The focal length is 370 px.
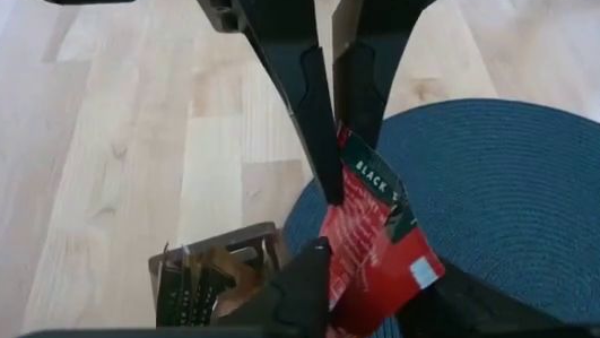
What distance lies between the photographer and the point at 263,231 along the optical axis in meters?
0.194

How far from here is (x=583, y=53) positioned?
1.159ft

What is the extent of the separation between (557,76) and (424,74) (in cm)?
13.1

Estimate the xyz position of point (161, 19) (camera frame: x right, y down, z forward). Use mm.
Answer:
(-142, -153, 387)

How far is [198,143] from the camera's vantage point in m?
0.308

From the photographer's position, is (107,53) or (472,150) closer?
(472,150)

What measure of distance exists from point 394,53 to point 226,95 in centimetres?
25.0

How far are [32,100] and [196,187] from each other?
0.180 m

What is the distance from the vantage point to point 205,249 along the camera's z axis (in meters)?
0.183

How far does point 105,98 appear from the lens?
1.098 ft

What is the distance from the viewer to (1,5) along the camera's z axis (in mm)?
402

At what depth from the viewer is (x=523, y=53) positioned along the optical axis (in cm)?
35.4

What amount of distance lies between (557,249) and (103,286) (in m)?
0.319

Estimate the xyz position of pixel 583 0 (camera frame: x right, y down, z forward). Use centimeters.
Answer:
(32.0, -19.0, 39.7)

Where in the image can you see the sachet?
[370,240]

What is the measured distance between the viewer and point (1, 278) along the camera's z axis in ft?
0.839

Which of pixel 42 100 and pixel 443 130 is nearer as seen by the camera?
pixel 443 130

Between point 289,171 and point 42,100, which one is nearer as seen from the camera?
point 289,171
